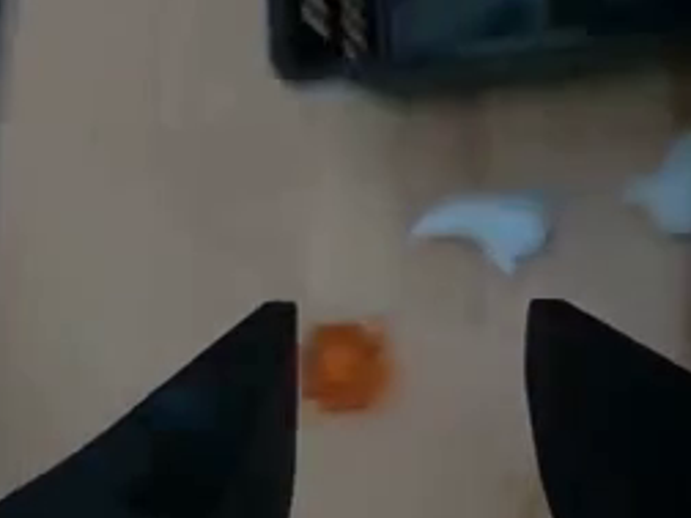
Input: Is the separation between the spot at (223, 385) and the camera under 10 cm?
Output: yes
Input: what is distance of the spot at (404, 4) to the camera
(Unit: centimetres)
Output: 24.2 cm
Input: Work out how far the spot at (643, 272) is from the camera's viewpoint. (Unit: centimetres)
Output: 21.8 cm
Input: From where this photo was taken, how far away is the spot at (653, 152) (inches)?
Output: 8.7 in
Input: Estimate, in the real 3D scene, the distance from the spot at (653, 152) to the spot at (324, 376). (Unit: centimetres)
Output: 9.9 cm
